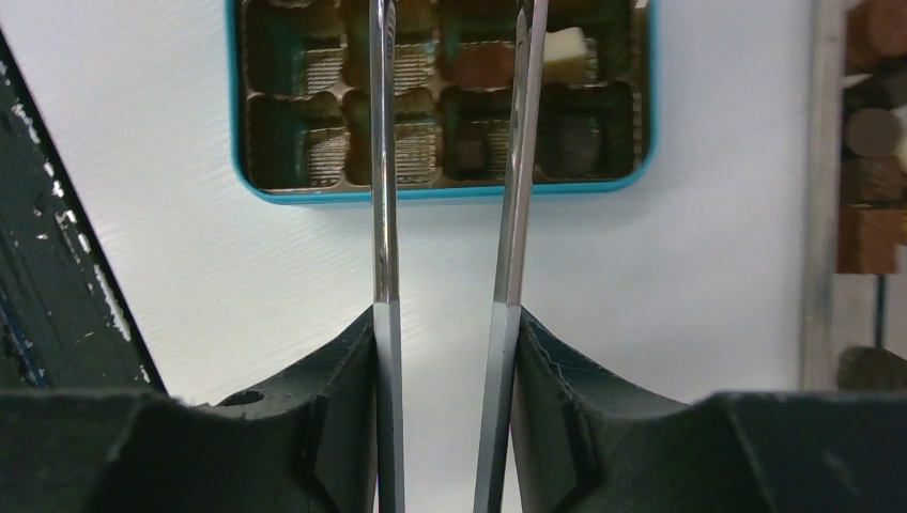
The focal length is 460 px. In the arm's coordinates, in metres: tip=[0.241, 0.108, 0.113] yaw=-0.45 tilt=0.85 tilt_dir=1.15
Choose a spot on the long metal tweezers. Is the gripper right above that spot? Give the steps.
Long metal tweezers: pixel (527, 111)
Spot straight below the gripper: (454, 281)
Error right in the picture ≈ 0.022 m
Error up in the picture ≈ 0.055 m
Picture right, in the arm's axes = (cos(yaw), sin(yaw)) = (cos(-0.45), sin(-0.45)) = (0.900, -0.435)
Picture up, in the arm's axes = (-sin(yaw), cos(yaw)) = (0.435, 0.900)
Move = error right * picture right + error up * picture up = 0.022 * (0.900, -0.435) + 0.055 * (0.435, 0.900) = (0.044, 0.040) m
Target = tip + move = (0.241, 0.108) + (0.044, 0.040) = (0.285, 0.148) m
Length of the move = sqrt(0.044^2 + 0.040^2) = 0.059 m
Lined up (within 0.02 m)? 0.059 >= 0.02, so no
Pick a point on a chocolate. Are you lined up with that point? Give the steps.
Chocolate: pixel (874, 130)
Spot straight below the gripper: (454, 281)
Error right in the picture ≈ 0.206 m
Error up in the picture ≈ 0.076 m
Picture right, in the arm's axes = (cos(yaw), sin(yaw)) = (cos(-0.45), sin(-0.45)) = (0.900, -0.435)
Picture up, in the arm's axes = (-sin(yaw), cos(yaw)) = (0.435, 0.900)
Move = error right * picture right + error up * picture up = 0.206 * (0.900, -0.435) + 0.076 * (0.435, 0.900) = (0.218, -0.021) m
Target = tip + move = (0.241, 0.108) + (0.218, -0.021) = (0.459, 0.087) m
Length of the move = sqrt(0.218^2 + (-0.021)^2) = 0.219 m
Lined up (within 0.02 m)? 0.219 >= 0.02, so no
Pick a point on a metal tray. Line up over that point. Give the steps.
Metal tray: pixel (301, 37)
Spot straight below the gripper: (454, 281)
Error right in the picture ≈ -0.077 m
Error up in the picture ≈ 0.125 m
Picture right, in the arm's axes = (cos(yaw), sin(yaw)) = (cos(-0.45), sin(-0.45)) = (0.900, -0.435)
Picture up, in the arm's axes = (-sin(yaw), cos(yaw)) = (0.435, 0.900)
Move = error right * picture right + error up * picture up = -0.077 * (0.900, -0.435) + 0.125 * (0.435, 0.900) = (-0.015, 0.146) m
Target = tip + move = (0.241, 0.108) + (-0.015, 0.146) = (0.226, 0.254) m
Length of the move = sqrt((-0.015)^2 + 0.146^2) = 0.147 m
Lined up to begin with (within 0.02 m)? 0.147 >= 0.02, so no
